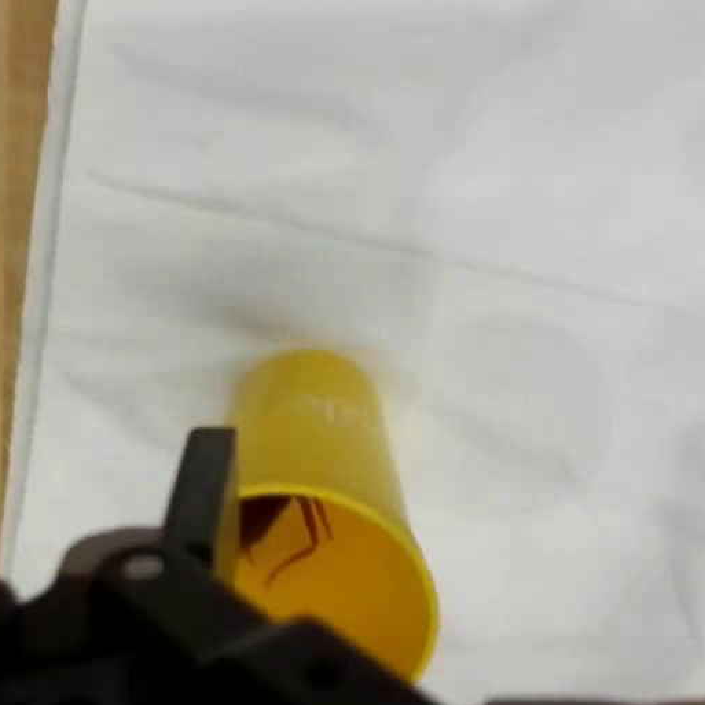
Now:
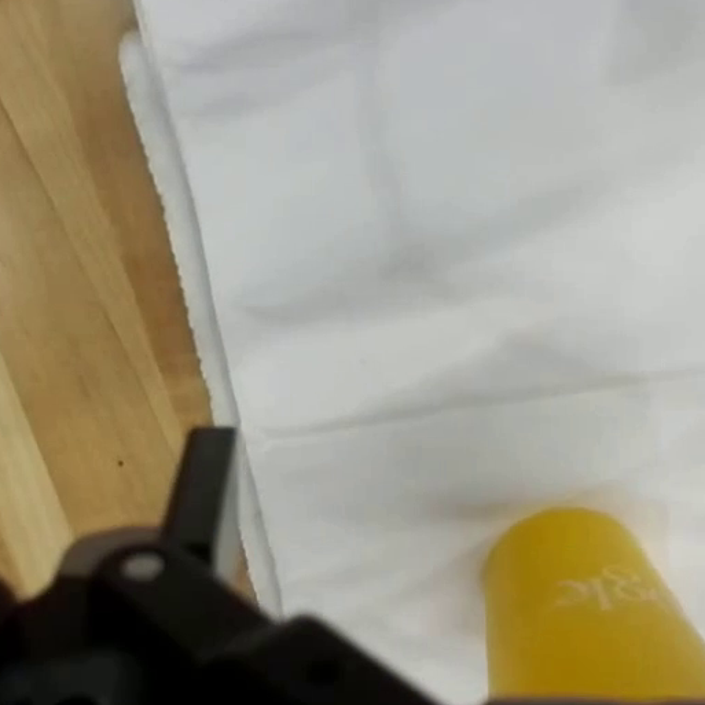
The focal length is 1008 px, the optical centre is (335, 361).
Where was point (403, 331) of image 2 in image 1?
[248, 128]
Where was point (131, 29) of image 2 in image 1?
out of view
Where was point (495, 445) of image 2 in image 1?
[291, 269]
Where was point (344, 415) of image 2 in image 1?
[166, 187]
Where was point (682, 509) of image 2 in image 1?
[429, 389]
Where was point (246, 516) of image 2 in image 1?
[40, 253]
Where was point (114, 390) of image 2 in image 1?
out of view
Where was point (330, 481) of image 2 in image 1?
[130, 246]
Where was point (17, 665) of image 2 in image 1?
on the gripper
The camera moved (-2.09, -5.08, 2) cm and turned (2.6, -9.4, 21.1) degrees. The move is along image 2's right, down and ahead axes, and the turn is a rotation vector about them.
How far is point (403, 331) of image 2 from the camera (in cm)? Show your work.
In image 1: (248, 128)
Lens distortion: small
Without the rotation = (248, 128) rotated by (-2.6, 9.4, -21.1) degrees = (341, 192)
Shift in y = 192 − 331 = -139 px
Pixels from centre = 192 − 361 = -169 px
Depth = (focal length × move down − pixels from centre × move ahead) / shift = (1008 × (-5.08) − (-169) × 2) / (-139) = (-5120.64 − (-338)) / (-139) = -4782.64 / (-139) = 34.4 cm
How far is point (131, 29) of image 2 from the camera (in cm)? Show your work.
In image 1: out of view, so can't triangulate
Depth by eye ≈ 31.6 cm
